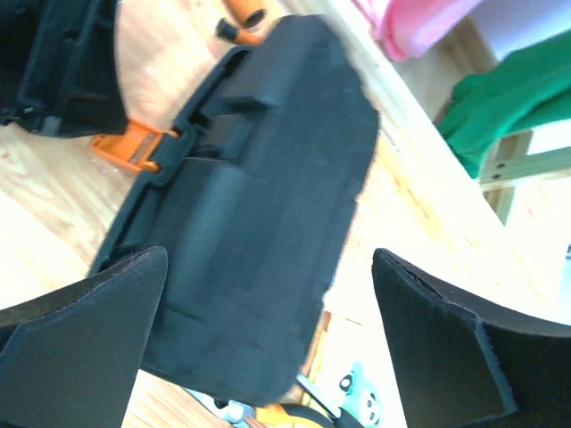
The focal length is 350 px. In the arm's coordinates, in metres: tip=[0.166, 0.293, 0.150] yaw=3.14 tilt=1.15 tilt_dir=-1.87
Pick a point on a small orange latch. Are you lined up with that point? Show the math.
Small orange latch: at (129, 151)
Going straight down, the gripper lands at: (211, 262)
Error right in the picture ≈ -0.040 m
Error up in the picture ≈ 0.082 m
Picture right, in the arm's axes = (cos(yaw), sin(yaw)) = (cos(3.14), sin(3.14)) = (-1.000, 0.002)
Picture up, in the arm's axes = (-sin(yaw), cos(yaw)) = (-0.002, -1.000)
Move = error right × picture right + error up × picture up = -0.040 × (-1.000, 0.002) + 0.082 × (-0.002, -1.000) = (0.040, -0.082) m
Target = tip + move = (0.166, 0.293) + (0.040, -0.082) = (0.206, 0.211) m
Length of the move = √(0.040² + (-0.082)²) = 0.091 m
Lined up (within 0.02 m)? 0.091 ≥ 0.02, so no
